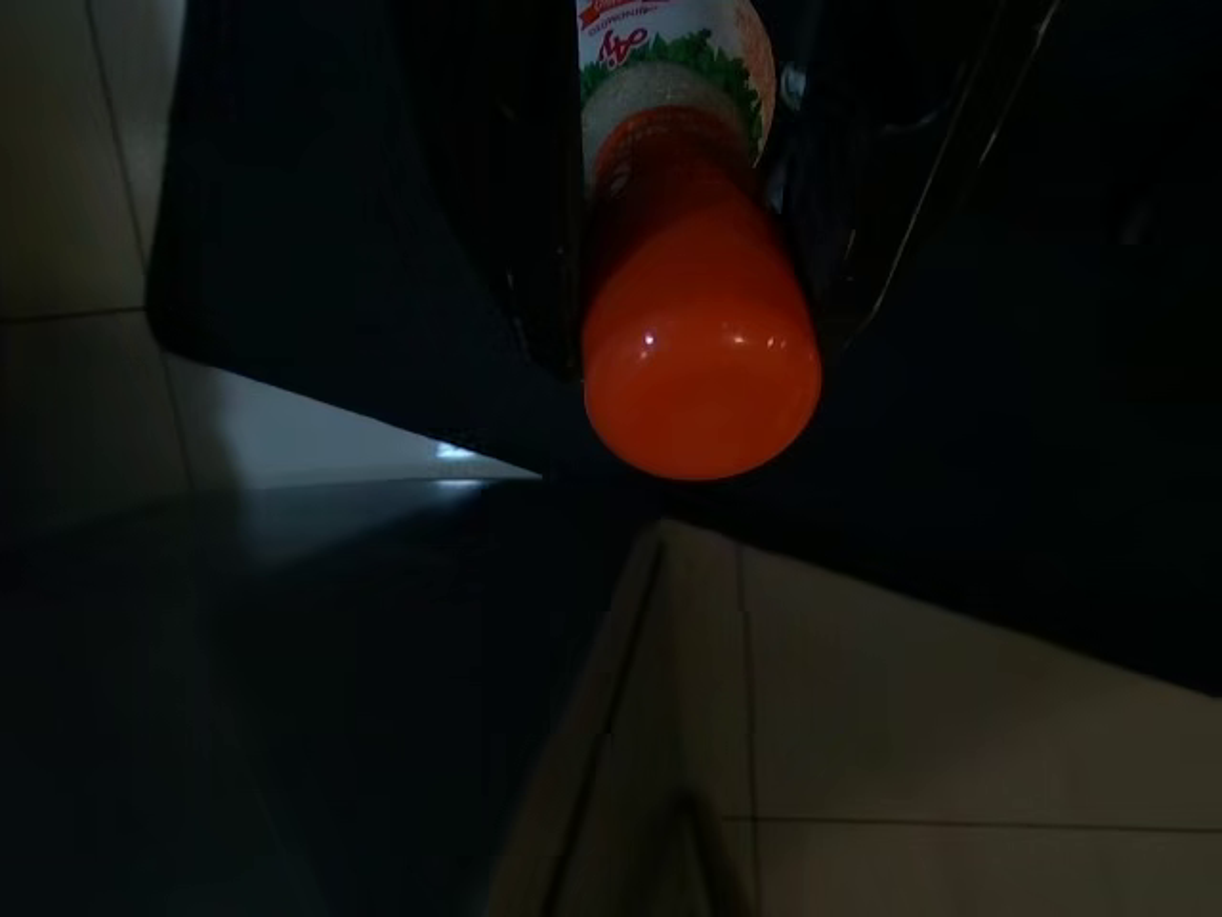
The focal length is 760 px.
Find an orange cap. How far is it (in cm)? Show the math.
Location: (697, 335)
Edges: (590, 300), (802, 300)
Apparent span = 802 - 590 = 212 px
Actual span ≈ 2.1 cm
Depth = focal length · actual span / apparent span = 760 · 2.1 / 212 = 7.5 cm
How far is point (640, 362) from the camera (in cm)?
7.3
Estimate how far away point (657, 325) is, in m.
0.072
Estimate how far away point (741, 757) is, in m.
0.837
